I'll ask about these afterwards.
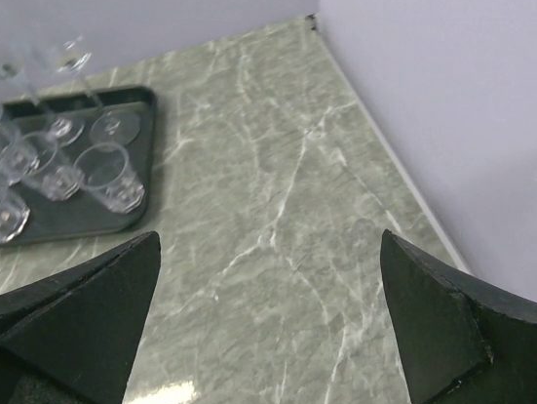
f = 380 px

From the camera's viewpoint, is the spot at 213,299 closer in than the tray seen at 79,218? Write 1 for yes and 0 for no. 1
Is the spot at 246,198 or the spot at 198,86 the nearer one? The spot at 246,198
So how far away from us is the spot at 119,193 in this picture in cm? 48.3 centimeters
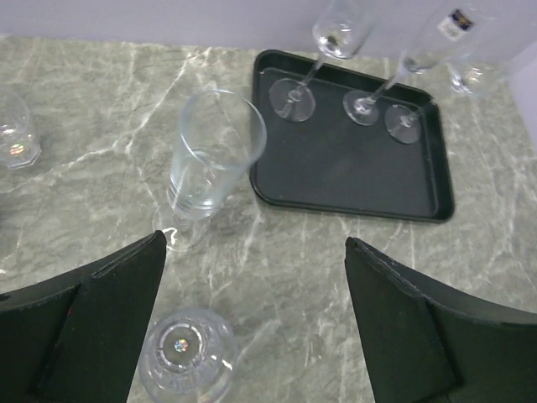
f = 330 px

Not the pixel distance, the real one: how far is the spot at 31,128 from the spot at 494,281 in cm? 70.0 centimeters
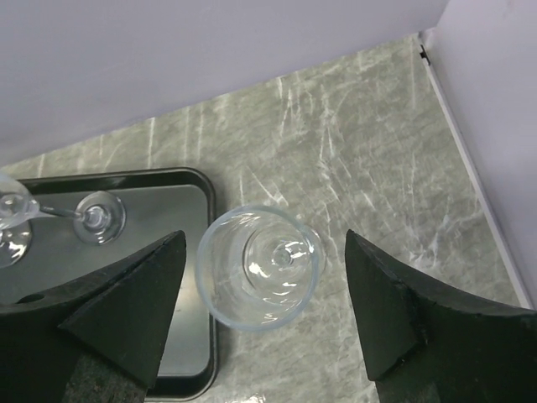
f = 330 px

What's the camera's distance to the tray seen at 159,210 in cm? 38.1 centimeters
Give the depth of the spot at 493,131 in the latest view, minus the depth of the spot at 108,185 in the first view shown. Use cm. -13.6 centimeters
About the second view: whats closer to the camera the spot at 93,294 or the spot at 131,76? The spot at 93,294
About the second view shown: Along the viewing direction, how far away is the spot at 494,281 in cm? 54.1 centimeters
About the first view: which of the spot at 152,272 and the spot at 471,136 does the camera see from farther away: The spot at 471,136
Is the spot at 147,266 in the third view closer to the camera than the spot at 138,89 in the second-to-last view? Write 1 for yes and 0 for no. 1
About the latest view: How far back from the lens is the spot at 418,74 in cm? 37.7 centimeters
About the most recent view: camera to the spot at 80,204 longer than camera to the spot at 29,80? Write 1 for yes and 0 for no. 1
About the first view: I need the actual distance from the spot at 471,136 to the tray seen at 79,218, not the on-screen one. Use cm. 46.3 centimeters
